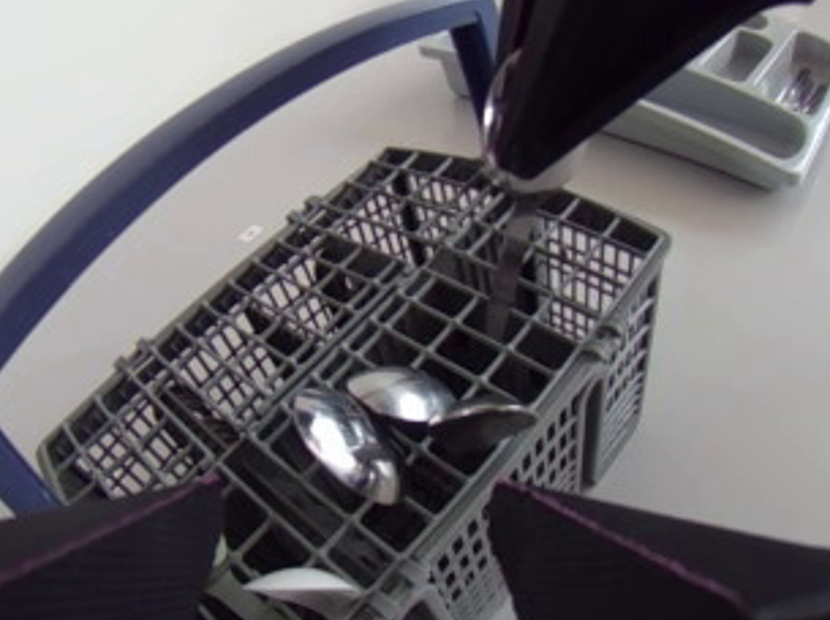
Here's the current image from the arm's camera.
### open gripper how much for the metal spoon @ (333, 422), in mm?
Probably around 17 millimetres.

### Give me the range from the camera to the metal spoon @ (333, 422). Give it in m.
I'd estimate 0.154 metres.

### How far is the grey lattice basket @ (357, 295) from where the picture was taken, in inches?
I'd estimate 9.1 inches.

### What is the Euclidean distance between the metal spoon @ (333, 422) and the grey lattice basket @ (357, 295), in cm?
I get 8.6 centimetres.

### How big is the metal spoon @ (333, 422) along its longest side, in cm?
3.7 centimetres.

